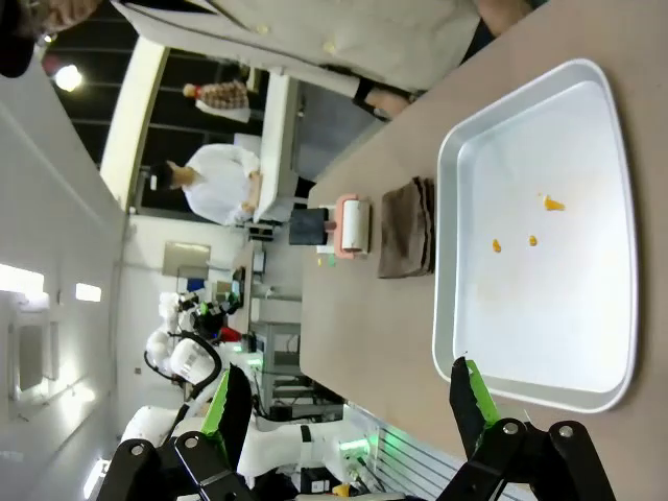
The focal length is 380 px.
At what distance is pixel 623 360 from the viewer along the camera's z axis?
10.55 inches

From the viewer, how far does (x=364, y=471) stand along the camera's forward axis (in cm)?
91.4

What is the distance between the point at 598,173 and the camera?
313mm

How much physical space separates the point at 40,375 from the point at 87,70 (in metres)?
4.830

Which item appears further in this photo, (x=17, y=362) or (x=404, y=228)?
(x=17, y=362)

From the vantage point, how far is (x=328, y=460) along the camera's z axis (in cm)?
94.9

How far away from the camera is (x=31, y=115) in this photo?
78.43 inches

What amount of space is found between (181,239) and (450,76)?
19.176 ft

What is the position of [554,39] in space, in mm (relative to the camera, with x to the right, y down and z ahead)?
(271, -269, 357)

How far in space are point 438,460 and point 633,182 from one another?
0.626 meters

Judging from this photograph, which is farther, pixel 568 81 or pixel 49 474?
pixel 49 474

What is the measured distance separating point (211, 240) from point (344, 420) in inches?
214.03

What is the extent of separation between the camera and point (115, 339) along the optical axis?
16.366 ft

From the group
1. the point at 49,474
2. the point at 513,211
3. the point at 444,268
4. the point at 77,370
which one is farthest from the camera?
the point at 77,370

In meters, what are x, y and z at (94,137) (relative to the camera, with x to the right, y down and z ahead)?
(-3.694, -1.863, 4.877)

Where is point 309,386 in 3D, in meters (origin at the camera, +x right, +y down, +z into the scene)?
(-0.177, 0.930, 2.655)

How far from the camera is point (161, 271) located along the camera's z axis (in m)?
5.552

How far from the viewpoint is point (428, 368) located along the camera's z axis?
0.564m

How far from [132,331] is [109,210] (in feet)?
6.157

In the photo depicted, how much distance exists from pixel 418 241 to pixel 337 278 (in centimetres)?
37.9

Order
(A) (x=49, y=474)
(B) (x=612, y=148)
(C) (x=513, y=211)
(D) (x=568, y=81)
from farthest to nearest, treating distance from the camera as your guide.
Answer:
(A) (x=49, y=474) > (C) (x=513, y=211) > (D) (x=568, y=81) > (B) (x=612, y=148)

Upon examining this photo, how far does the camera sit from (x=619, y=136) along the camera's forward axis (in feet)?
0.881

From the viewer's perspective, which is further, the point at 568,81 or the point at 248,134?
the point at 248,134
